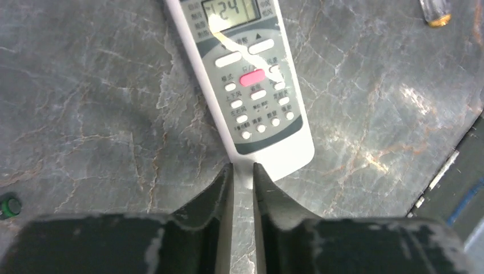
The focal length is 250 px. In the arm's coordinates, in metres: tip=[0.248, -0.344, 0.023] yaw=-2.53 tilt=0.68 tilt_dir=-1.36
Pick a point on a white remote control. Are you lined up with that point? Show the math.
White remote control: pixel (230, 29)
Spot straight below the gripper: (240, 166)
Offset right in the image ≈ -0.006 m
Offset up in the image ≈ 0.076 m
Image right, in the arm's axes = (cos(yaw), sin(yaw)) = (cos(-2.53), sin(-2.53)) = (-0.819, -0.574)
Image up, in the arm's axes = (-sin(yaw), cos(yaw)) = (0.574, -0.819)
Move = offset right * image right + offset up * image up = -0.006 * (-0.819, -0.574) + 0.076 * (0.574, -0.819) = (0.049, -0.059) m
New position = tip + move = (0.248, -0.344) + (0.049, -0.059) = (0.297, -0.403) m
Length of the move = sqrt(0.049^2 + (-0.059)^2) = 0.077 m
Lined up (within 0.02 m)? 0.077 >= 0.02, so no
